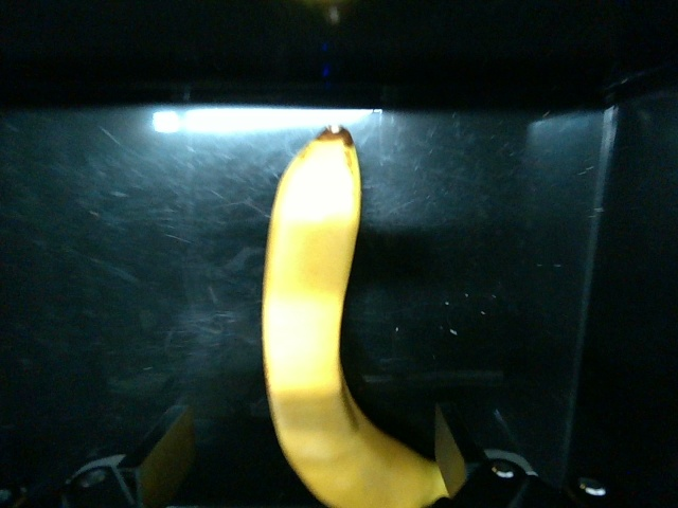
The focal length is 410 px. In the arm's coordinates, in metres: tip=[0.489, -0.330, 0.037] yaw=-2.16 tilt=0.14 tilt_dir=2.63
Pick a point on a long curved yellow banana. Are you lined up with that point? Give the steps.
Long curved yellow banana: pixel (309, 339)
Going straight down, the gripper lands at: (317, 403)
Gap right in the image ≈ -0.002 m
Gap up in the image ≈ 0.029 m
Image right, in the arm's axes = (cos(yaw), sin(yaw)) = (cos(-2.16), sin(-2.16)) = (-0.556, -0.831)
Image up, in the arm's axes = (-sin(yaw), cos(yaw)) = (0.831, -0.556)
Move = gap right × image right + gap up × image up = -0.002 × (-0.556, -0.831) + 0.029 × (0.831, -0.556) = (0.025, -0.014) m
Goal = tip + move = (0.489, -0.330) + (0.025, -0.014) = (0.514, -0.344) m
Length of the move = √(0.025² + (-0.014)²) = 0.029 m
Lined up (within 0.02 m)? 0.029 ≥ 0.02, so no
